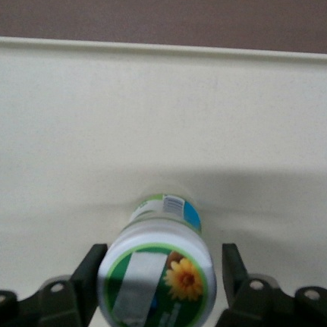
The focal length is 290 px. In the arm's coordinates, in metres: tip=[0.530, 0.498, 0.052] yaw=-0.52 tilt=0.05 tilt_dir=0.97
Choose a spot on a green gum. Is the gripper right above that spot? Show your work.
Green gum: pixel (158, 288)
Going straight down, the gripper lands at: (165, 253)
Gap right in the picture ~ -0.002 m
Gap up in the picture ~ -0.003 m
Picture right, in the arm's axes = (cos(yaw), sin(yaw)) = (cos(-0.52), sin(-0.52)) = (0.868, -0.497)
Picture up, in the arm's axes = (-sin(yaw), cos(yaw)) = (0.497, 0.868)
Move = gap right * picture right + gap up * picture up = -0.002 * (0.868, -0.497) + (-0.003) * (0.497, 0.868) = (-0.003, -0.002) m
New position = tip + move = (0.530, 0.498) + (-0.003, -0.002) = (0.527, 0.496) m
Distance to move = sqrt((-0.003)**2 + (-0.002)**2) = 0.004 m
Lined up (within 0.02 m)? 0.004 < 0.02, so yes
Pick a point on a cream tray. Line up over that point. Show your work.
Cream tray: pixel (51, 107)
Going straight down, the gripper lands at: (165, 253)
Gap right in the picture ~ -0.081 m
Gap up in the picture ~ 0.083 m
Picture right, in the arm's axes = (cos(yaw), sin(yaw)) = (cos(-0.52), sin(-0.52)) = (0.868, -0.497)
Picture up, in the arm's axes = (-sin(yaw), cos(yaw)) = (0.497, 0.868)
Move = gap right * picture right + gap up * picture up = -0.081 * (0.868, -0.497) + 0.083 * (0.497, 0.868) = (-0.029, 0.112) m
New position = tip + move = (0.530, 0.498) + (-0.029, 0.112) = (0.501, 0.610) m
Distance to move = sqrt((-0.029)**2 + 0.112**2) = 0.116 m
Lined up before the move (within 0.02 m)? 0.116 >= 0.02, so no
